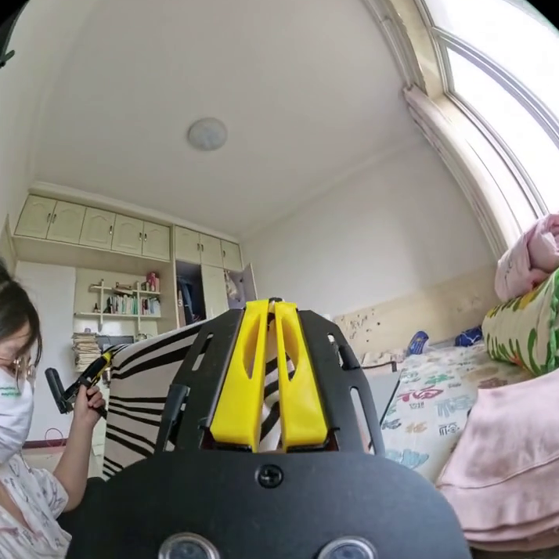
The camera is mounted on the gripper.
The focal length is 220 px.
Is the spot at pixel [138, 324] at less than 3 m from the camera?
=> No.
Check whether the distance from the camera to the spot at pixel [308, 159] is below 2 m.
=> No.
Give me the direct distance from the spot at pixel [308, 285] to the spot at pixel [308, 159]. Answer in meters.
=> Roughly 2.39 m.
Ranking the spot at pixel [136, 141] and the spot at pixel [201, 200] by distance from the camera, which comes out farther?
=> The spot at pixel [201, 200].
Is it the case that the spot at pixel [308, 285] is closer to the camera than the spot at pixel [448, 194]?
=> No.
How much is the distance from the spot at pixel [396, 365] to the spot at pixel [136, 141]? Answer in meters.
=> Roughly 4.80 m.
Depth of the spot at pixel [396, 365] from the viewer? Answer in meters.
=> Roughly 2.27 m.
